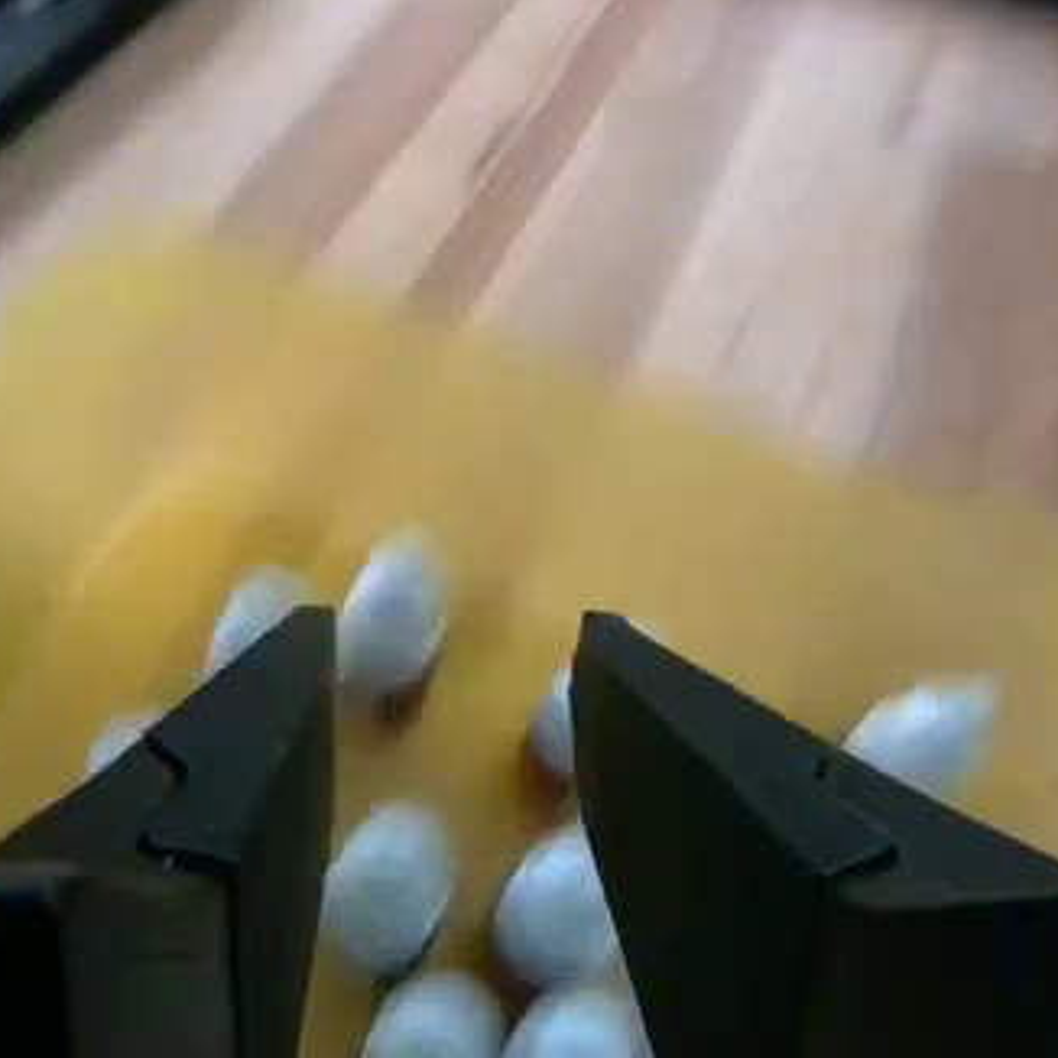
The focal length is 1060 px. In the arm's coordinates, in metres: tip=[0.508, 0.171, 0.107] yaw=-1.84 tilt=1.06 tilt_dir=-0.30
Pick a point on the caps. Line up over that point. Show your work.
Caps: pixel (387, 611)
Where the gripper would land: (427, 876)
Error right in the picture: about -0.007 m
Error up in the picture: about 0.043 m
Picture right, in the arm's axes = (cos(yaw), sin(yaw)) = (cos(-1.84), sin(-1.84)) = (-0.266, -0.964)
Picture up, in the arm's axes = (-sin(yaw), cos(yaw)) = (0.964, -0.266)
Move = error right * picture right + error up * picture up = -0.007 * (-0.266, -0.964) + 0.043 * (0.964, -0.266) = (0.043, -0.005) m
Goal = tip + move = (0.508, 0.171) + (0.043, -0.005) = (0.551, 0.166) m
Distance to move = sqrt(0.043^2 + (-0.005)^2) = 0.043 m
Lined up already (within 0.02 m)? 0.043 >= 0.02, so no
